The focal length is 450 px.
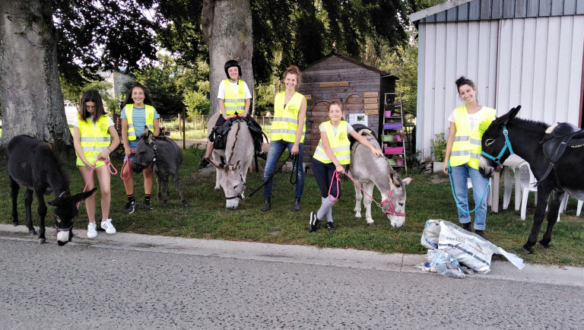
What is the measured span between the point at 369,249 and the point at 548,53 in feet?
27.5

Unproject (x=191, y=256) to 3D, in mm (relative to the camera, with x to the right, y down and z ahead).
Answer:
(-1191, 1083, 5328)

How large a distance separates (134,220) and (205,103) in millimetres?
30330

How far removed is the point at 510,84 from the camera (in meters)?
11.1

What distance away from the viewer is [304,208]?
7695mm

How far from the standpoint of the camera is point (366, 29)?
15883mm

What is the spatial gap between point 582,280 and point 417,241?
1.71m

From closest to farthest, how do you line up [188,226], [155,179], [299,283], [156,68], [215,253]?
[299,283] < [215,253] < [188,226] < [155,179] < [156,68]

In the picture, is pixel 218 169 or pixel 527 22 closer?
pixel 218 169

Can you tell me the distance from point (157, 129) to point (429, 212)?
472 cm

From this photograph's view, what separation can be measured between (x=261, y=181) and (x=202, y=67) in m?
27.0

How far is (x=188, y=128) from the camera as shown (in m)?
34.7

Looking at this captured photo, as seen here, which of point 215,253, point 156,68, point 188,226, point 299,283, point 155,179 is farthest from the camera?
point 156,68

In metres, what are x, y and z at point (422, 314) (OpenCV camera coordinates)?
(1.07, 1.22, 3.69)

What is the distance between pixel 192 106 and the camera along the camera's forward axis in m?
35.6

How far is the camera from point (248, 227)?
21.1ft

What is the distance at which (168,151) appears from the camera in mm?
8016

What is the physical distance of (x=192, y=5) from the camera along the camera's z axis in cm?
1548

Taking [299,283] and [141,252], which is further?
[141,252]

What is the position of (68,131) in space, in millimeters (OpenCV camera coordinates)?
(-6464, -958, 13055)

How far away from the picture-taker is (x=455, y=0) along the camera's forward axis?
11180 millimetres

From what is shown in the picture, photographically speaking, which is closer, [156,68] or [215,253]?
[215,253]

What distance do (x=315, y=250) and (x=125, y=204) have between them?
12.7ft
